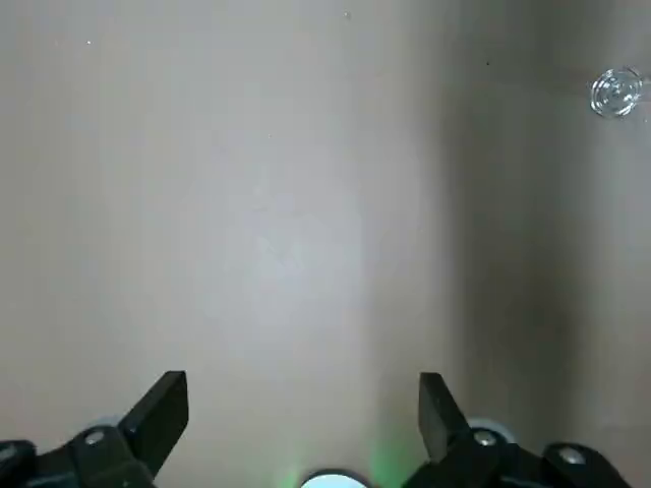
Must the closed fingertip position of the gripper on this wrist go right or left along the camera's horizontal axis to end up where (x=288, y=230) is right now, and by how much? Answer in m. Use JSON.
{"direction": "left", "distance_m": 0.050}

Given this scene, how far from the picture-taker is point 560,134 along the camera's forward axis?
0.523 meters

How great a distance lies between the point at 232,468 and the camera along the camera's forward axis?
732 millimetres

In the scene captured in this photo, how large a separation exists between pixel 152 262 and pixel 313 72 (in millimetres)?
383

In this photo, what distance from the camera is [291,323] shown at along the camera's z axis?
637 mm

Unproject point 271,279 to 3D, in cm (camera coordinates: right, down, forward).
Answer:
(-8.8, 4.6, 61.9)

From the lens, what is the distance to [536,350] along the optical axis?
0.611 metres

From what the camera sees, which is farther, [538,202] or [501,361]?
[501,361]

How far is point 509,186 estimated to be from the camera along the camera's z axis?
0.548 meters

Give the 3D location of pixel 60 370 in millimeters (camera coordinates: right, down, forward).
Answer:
(-481, 219, 706)

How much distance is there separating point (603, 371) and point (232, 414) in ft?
2.016

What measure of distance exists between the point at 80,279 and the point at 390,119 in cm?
55.6

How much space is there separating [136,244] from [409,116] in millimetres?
457

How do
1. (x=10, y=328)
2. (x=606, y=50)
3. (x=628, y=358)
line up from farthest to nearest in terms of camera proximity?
(x=10, y=328) → (x=628, y=358) → (x=606, y=50)

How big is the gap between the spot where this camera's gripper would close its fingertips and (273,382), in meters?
0.551

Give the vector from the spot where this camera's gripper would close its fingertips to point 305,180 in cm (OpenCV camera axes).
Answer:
(-2.3, -15.1, 41.6)

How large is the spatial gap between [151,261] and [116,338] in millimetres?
162

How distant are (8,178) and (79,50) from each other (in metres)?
0.235

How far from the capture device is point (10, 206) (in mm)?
625

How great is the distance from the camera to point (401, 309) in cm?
61.3

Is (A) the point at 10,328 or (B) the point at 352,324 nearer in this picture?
(B) the point at 352,324

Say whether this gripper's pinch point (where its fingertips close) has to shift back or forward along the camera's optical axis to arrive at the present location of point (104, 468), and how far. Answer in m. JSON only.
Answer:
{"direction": "back", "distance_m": 0.072}

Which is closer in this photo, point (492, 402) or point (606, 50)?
point (606, 50)

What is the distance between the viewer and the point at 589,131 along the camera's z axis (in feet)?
1.703

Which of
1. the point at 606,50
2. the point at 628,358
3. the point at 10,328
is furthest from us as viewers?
the point at 10,328

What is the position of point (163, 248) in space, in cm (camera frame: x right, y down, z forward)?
(-25.9, -0.2, 62.2)

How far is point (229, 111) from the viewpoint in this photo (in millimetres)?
555
